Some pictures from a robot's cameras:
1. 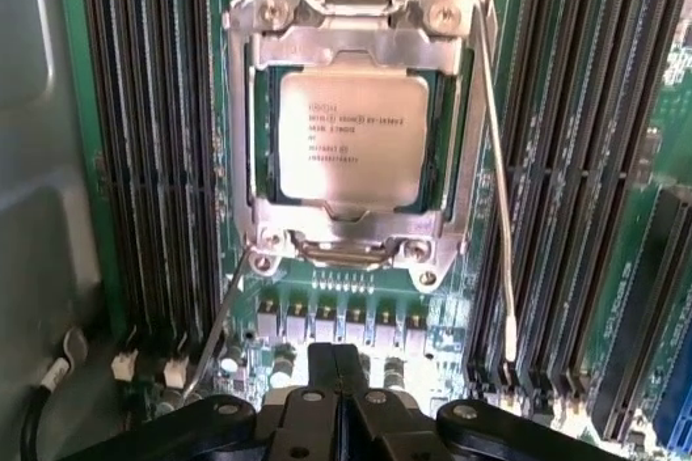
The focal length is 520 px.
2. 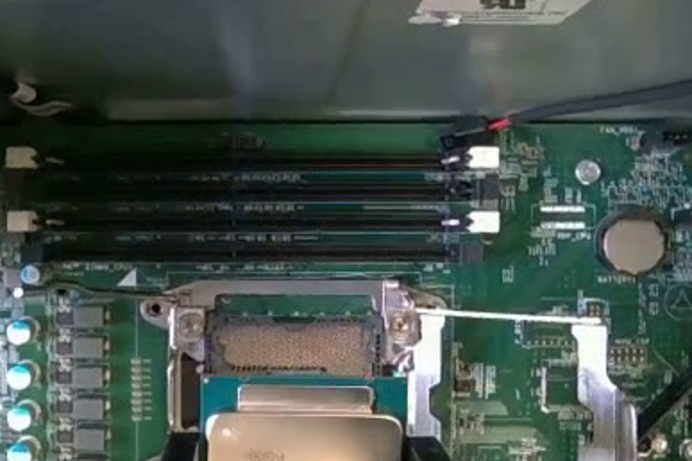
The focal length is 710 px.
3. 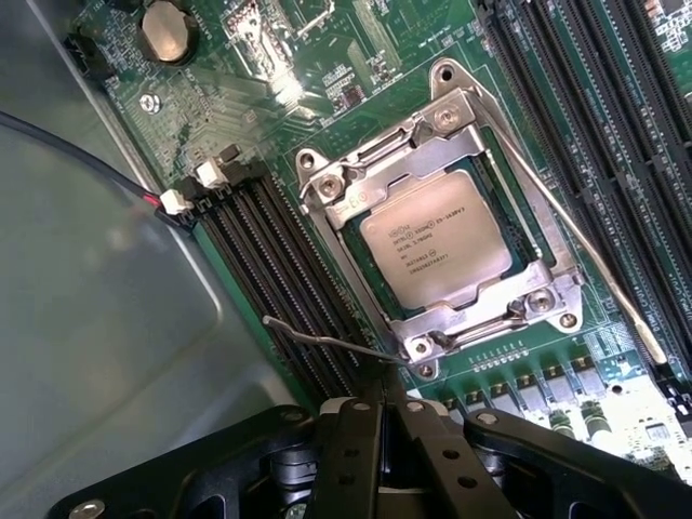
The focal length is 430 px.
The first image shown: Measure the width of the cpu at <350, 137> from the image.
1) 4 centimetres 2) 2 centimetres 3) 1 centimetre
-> 1)
